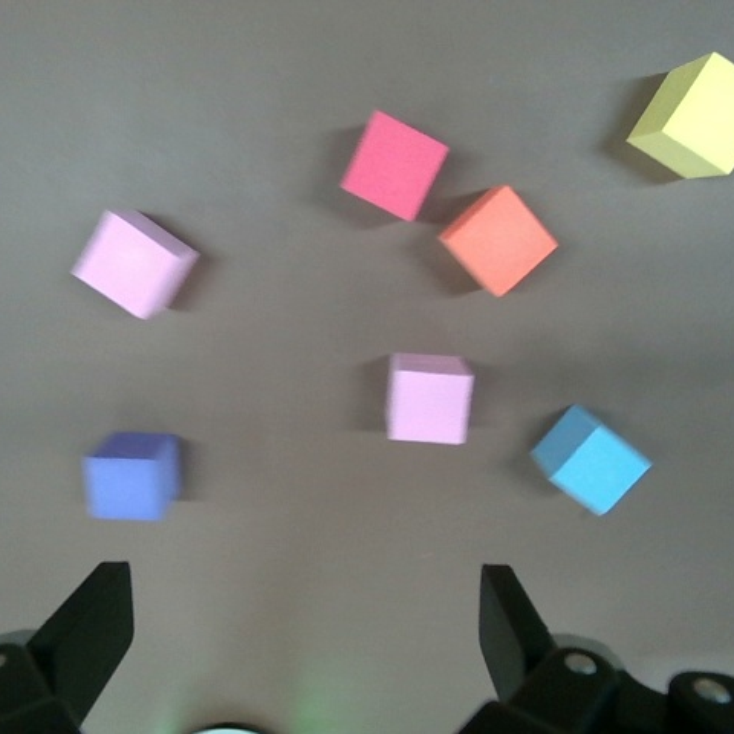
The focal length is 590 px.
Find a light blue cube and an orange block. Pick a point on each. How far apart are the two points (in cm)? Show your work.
Light blue cube: at (580, 454), depth ≈ 49.4 cm
Orange block: at (499, 240), depth ≈ 45.3 cm
Offset in the image plane ≈ 18.7 cm
Depth offset = 49.4 - 45.3 = 4.1 cm
Total distance = √(offset in the image plane² + depth offset²) = √(18.7² + 4.1²) = 19.1 cm
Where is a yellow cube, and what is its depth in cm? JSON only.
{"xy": [710, 107], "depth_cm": 42.2}
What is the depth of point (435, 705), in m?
0.64
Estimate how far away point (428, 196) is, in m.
0.50
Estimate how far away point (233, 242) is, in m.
0.52
